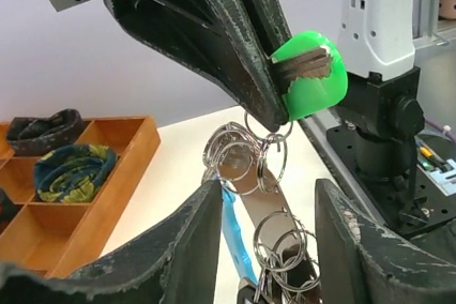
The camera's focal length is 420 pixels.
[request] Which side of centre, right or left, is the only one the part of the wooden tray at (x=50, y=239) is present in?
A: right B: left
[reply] B: left
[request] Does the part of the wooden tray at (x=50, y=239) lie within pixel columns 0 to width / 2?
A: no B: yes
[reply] B: yes
